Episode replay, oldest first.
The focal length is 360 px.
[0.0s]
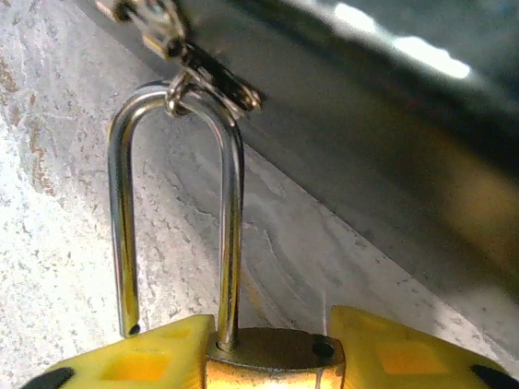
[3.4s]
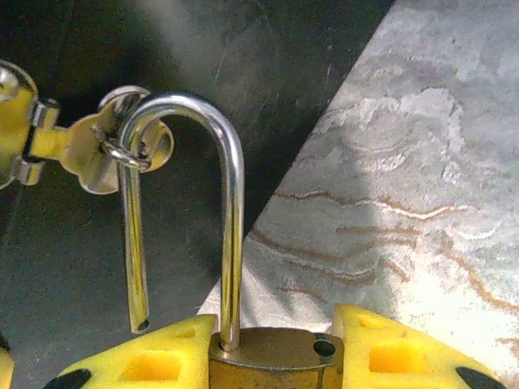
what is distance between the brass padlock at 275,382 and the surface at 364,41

8.5 cm

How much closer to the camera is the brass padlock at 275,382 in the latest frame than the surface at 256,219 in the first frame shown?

4.3 cm

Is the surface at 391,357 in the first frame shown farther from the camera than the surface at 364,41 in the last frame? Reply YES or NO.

NO

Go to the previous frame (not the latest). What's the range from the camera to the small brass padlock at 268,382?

7.1 cm

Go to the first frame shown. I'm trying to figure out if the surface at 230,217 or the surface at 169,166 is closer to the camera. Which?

The surface at 230,217

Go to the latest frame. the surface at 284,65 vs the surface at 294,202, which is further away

The surface at 294,202

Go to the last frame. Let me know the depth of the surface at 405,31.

8.9 cm

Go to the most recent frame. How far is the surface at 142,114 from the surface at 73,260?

4.4 cm

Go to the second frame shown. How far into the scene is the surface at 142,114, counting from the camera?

6.1 cm

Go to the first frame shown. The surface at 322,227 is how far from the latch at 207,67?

5.7 cm

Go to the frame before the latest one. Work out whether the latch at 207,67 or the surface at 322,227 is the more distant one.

The surface at 322,227

